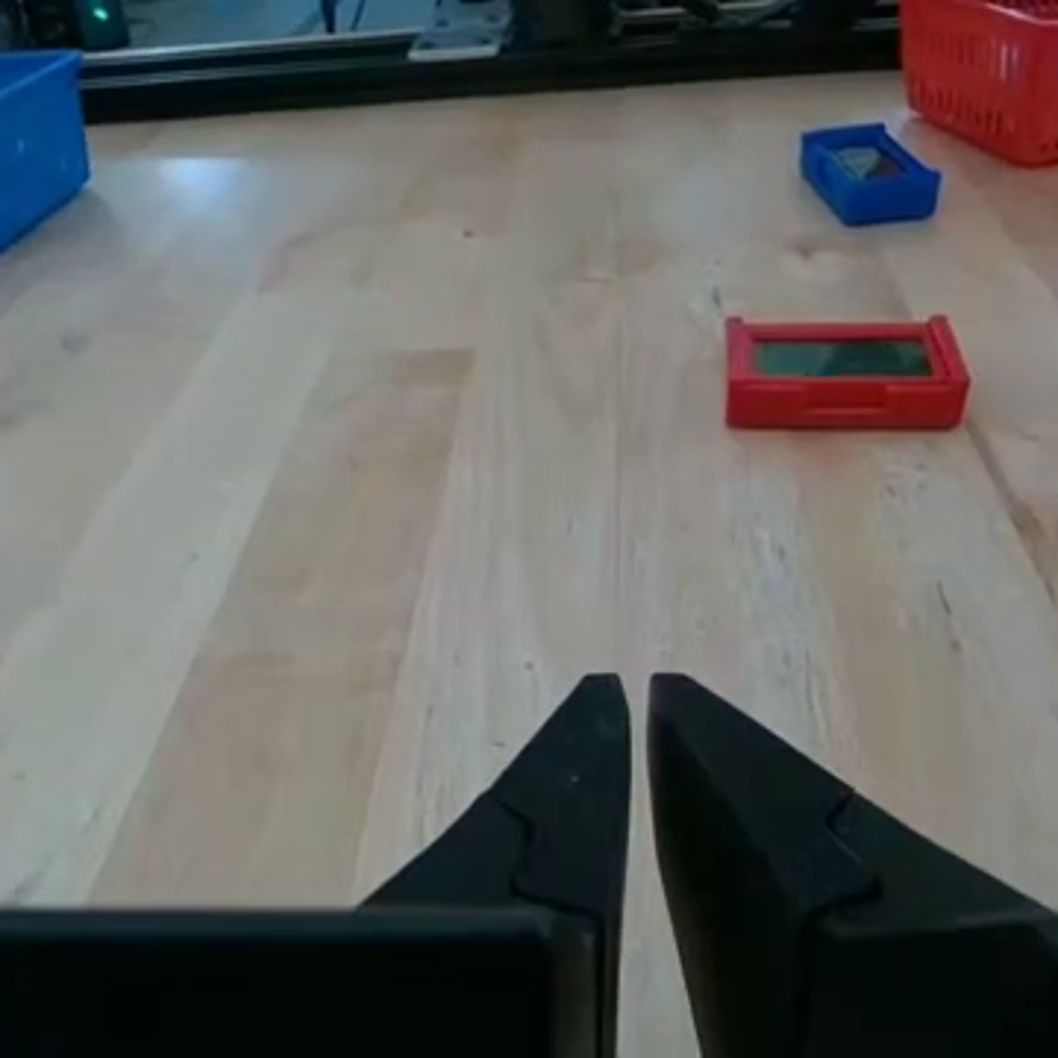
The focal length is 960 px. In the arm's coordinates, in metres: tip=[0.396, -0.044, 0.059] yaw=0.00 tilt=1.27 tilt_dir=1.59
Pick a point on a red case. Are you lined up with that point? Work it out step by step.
Red case: pixel (777, 401)
Where the gripper would land if lowered straight down: (632, 989)
Error right in the image: about 0.050 m
Error up in the image: about 0.150 m
Image right, in the arm's axes = (cos(yaw), sin(yaw)) = (cos(0.00), sin(0.00)) = (1.000, 0.000)
Image up, in the arm's axes = (-sin(yaw), cos(yaw)) = (0.000, 1.000)
Move = error right * image right + error up * image up = 0.050 * (1.000, 0.000) + 0.150 * (0.000, 1.000) = (0.050, 0.150) m
Goal = tip + move = (0.396, -0.044) + (0.050, 0.150) = (0.446, 0.106) m
Distance to move = sqrt(0.050^2 + 0.150^2) = 0.158 m
Lined up (within 0.02 m)? 0.158 >= 0.02, so no
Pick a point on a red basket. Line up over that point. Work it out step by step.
Red basket: pixel (1056, 77)
Where the gripper would land if lowered straight down: (632, 989)
Error right in the image: about 0.182 m
Error up in the image: about 0.310 m
Image right, in the arm's axes = (cos(yaw), sin(yaw)) = (cos(0.00), sin(0.00)) = (1.000, 0.000)
Image up, in the arm's axes = (-sin(yaw), cos(yaw)) = (0.000, 1.000)
Move = error right * image right + error up * image up = 0.182 * (1.000, 0.000) + 0.310 * (0.000, 1.000) = (0.182, 0.310) m
Goal = tip + move = (0.396, -0.044) + (0.182, 0.310) = (0.578, 0.266) m
Distance to move = sqrt(0.182^2 + 0.310^2) = 0.359 m
Already lined up (within 0.02 m)? 0.359 >= 0.02, so no
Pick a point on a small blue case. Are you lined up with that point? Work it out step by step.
Small blue case: pixel (889, 195)
Where the gripper would land if lowered straight down: (632, 989)
Error right in the image: about 0.115 m
Error up in the image: about 0.279 m
Image right, in the arm's axes = (cos(yaw), sin(yaw)) = (cos(0.00), sin(0.00)) = (1.000, 0.000)
Image up, in the arm's axes = (-sin(yaw), cos(yaw)) = (0.000, 1.000)
Move = error right * image right + error up * image up = 0.115 * (1.000, 0.000) + 0.279 * (0.000, 1.000) = (0.115, 0.279) m
Goal = tip + move = (0.396, -0.044) + (0.115, 0.279) = (0.511, 0.235) m
Distance to move = sqrt(0.115^2 + 0.279^2) = 0.302 m
Lined up (within 0.02 m)? 0.302 >= 0.02, so no
